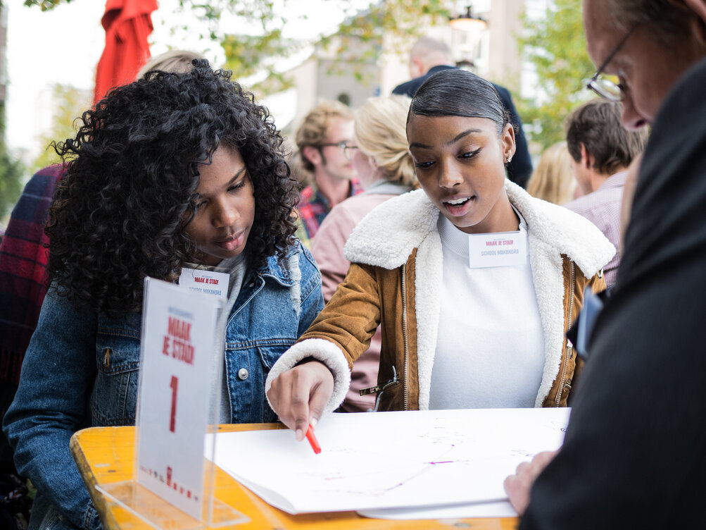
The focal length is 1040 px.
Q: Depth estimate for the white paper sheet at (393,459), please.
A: 1.22 m
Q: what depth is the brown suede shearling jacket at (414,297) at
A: 1.56 m
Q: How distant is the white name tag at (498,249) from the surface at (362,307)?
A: 0.23 m
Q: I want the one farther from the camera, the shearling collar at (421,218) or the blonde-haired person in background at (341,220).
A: the blonde-haired person in background
